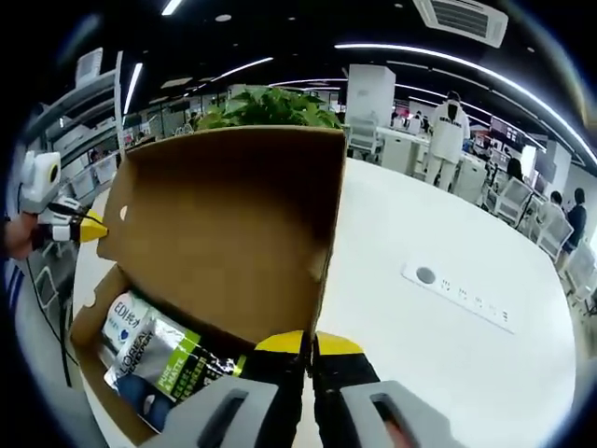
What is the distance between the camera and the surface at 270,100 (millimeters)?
353
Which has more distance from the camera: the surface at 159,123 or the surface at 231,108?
surface at 159,123
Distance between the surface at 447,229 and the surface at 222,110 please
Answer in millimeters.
672
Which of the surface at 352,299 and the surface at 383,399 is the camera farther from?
surface at 352,299
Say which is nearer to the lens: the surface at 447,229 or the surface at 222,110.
surface at 222,110
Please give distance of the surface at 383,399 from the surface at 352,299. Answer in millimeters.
237
